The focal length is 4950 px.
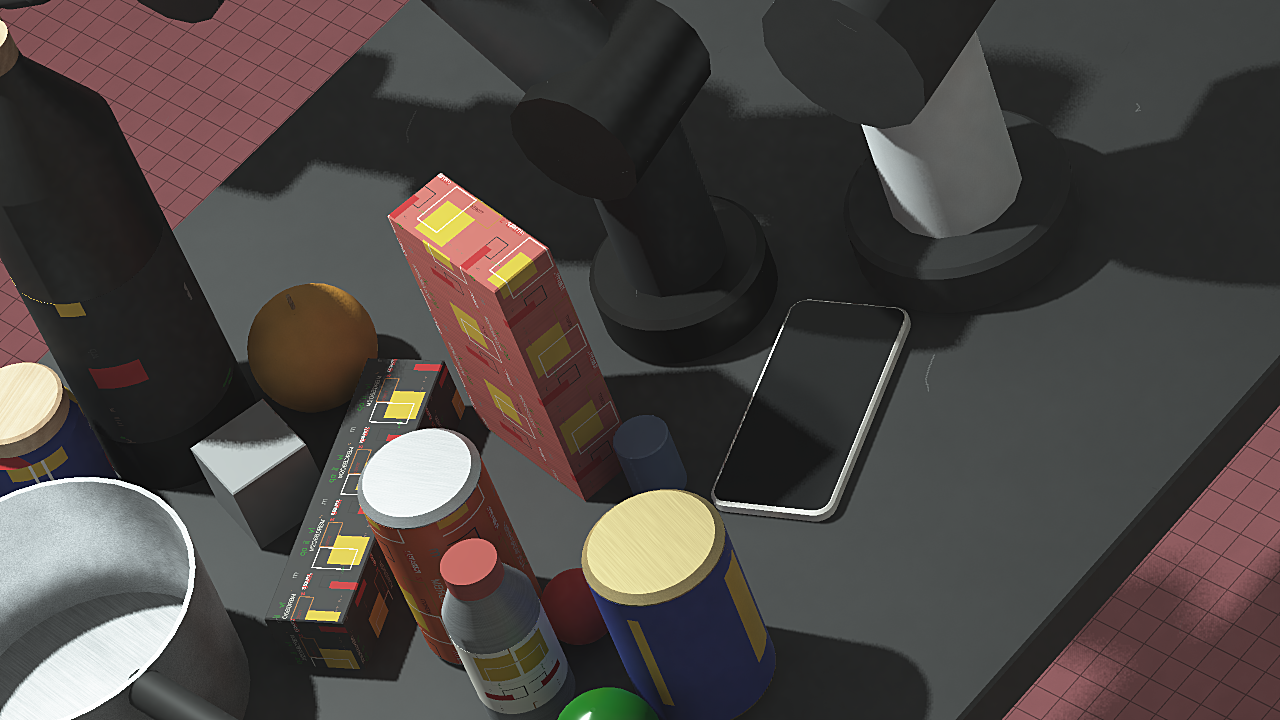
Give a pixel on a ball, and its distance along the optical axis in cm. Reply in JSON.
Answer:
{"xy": [573, 608], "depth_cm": 254.5}

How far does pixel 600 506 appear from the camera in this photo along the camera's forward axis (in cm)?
263.4

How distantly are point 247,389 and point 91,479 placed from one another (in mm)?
154

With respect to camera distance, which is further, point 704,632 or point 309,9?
point 309,9

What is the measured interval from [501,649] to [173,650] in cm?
17.1

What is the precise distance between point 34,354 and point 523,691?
5.848 feet

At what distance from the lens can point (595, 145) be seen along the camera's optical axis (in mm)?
2568

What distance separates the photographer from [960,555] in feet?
8.345

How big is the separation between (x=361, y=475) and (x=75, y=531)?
201 mm

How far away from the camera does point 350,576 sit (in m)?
2.594

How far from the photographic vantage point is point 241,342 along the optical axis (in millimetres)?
2792

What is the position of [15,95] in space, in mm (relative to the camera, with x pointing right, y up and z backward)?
(-321, 136, -2547)

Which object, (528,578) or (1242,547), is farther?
(1242,547)

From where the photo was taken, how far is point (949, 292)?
2640 mm

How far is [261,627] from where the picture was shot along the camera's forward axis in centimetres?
264.3

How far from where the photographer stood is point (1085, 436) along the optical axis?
8.445ft

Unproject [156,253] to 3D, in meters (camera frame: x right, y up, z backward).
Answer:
(-0.257, 0.057, -2.631)

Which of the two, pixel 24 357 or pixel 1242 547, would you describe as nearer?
pixel 1242 547

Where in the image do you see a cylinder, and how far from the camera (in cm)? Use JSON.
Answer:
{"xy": [648, 455], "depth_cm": 259.5}
